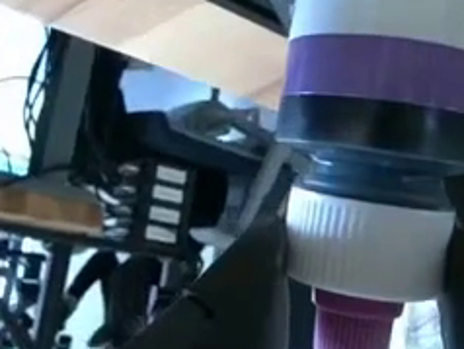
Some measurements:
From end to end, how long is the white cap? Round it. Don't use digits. One inch.
